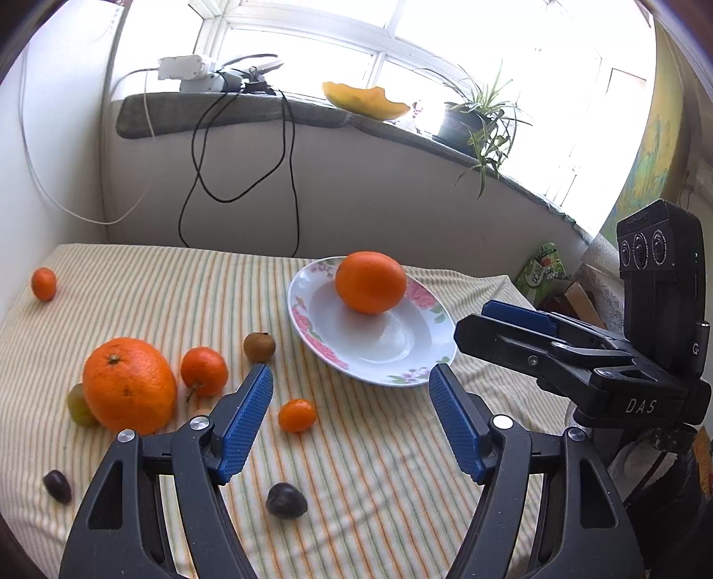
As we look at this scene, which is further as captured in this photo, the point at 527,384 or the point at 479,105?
the point at 479,105

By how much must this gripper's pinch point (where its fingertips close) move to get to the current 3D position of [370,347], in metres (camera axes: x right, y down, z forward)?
(0.019, 0.015, 0.133)

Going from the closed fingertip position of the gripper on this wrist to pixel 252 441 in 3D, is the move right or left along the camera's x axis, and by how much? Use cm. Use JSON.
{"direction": "left", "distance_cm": 3.5}

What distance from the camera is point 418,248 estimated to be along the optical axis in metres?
0.637

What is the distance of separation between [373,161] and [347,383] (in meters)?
0.407

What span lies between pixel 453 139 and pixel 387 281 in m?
0.469

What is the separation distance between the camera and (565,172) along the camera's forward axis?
4.574 ft

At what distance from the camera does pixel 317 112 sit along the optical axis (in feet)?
1.254

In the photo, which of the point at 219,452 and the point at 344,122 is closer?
the point at 219,452

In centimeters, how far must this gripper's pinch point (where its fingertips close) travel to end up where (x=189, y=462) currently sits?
8.9

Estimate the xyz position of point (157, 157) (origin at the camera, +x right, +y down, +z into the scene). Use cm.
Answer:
(-33.3, -24.0, 34.0)

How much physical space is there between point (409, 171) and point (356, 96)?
184mm

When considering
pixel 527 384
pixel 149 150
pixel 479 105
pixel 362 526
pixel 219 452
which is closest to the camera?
pixel 219 452

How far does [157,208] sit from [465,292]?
1.837 ft

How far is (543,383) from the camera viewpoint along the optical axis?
0.092m

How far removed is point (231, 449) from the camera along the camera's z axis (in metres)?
0.067

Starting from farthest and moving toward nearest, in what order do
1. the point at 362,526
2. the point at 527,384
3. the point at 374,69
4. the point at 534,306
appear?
the point at 374,69
the point at 534,306
the point at 527,384
the point at 362,526

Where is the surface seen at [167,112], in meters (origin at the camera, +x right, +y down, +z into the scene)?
(-0.301, -0.302, 0.297)

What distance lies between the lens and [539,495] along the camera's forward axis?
16.7 centimetres

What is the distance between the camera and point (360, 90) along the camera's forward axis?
37.1 centimetres

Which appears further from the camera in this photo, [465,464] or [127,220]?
[127,220]

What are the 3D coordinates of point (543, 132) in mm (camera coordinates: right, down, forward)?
(1209, -1034, 1171)

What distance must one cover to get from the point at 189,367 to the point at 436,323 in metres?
0.245

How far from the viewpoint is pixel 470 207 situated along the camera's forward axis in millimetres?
590

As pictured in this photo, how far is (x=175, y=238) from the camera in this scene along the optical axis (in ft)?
1.475

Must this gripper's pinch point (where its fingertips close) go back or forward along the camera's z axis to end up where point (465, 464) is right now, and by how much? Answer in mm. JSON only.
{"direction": "back", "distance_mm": 64}

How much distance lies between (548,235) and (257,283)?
89.0 cm
